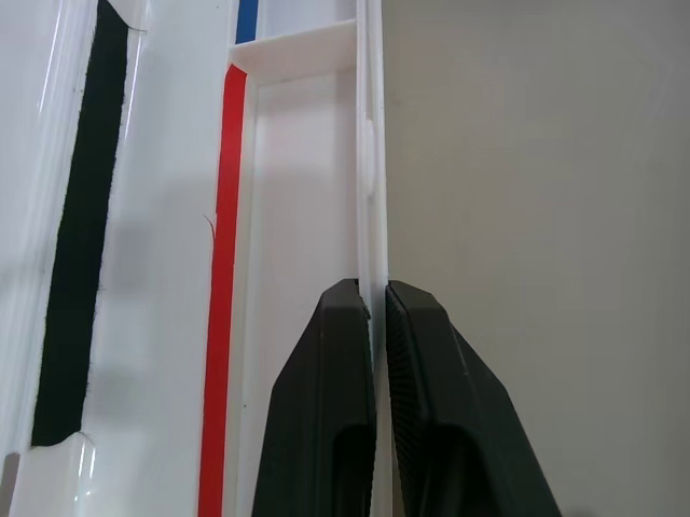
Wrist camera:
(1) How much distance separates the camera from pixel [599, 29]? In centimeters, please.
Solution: It's 11.8 centimeters away.
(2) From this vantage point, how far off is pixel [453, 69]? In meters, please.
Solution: Its depth is about 0.123 meters.
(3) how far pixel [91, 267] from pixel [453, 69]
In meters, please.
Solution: Around 0.116 meters, point to point.
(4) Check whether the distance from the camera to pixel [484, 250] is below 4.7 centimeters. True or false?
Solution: False
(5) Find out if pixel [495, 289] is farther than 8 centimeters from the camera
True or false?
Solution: True
